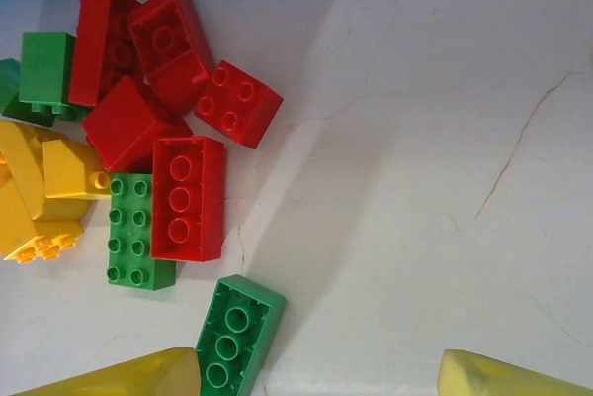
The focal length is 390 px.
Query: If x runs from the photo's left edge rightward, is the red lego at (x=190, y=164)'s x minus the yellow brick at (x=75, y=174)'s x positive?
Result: yes
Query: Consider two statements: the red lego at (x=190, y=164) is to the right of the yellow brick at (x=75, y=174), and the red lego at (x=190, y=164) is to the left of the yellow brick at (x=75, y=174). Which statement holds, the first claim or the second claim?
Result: the first claim
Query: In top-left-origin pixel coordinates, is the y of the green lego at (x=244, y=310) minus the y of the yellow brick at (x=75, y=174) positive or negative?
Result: positive
